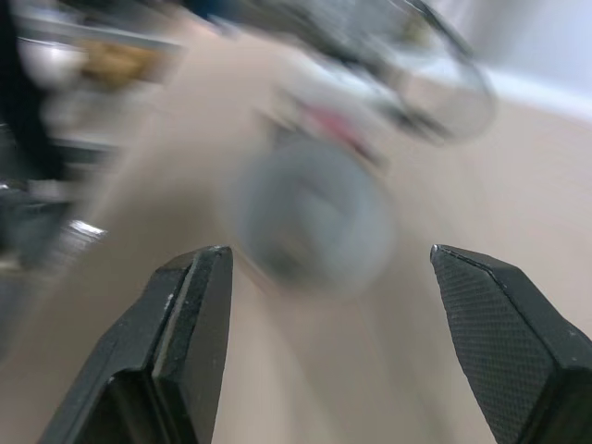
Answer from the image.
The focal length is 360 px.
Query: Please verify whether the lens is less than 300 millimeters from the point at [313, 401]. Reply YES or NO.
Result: YES
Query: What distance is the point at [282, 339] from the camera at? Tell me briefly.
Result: The camera is separated from the point at [282, 339] by 239 millimeters.
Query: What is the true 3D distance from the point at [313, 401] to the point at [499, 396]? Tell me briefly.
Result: The real-world distance between the point at [313, 401] and the point at [499, 396] is approximately 169 millimeters.
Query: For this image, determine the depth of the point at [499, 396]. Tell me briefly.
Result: From where the picture was taken, the point at [499, 396] is about 70 millimeters away.
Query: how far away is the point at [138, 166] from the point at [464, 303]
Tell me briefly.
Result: The Euclidean distance from the point at [464, 303] to the point at [138, 166] measures 286 millimeters.
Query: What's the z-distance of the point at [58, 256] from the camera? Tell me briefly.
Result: In this image, the depth of the point at [58, 256] is roughly 239 millimeters.
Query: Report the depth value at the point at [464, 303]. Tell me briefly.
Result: The distance from the camera to the point at [464, 303] is 86 millimeters.
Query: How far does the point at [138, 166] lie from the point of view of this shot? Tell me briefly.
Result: From the viewpoint of this photo, the point at [138, 166] is 304 millimeters away.
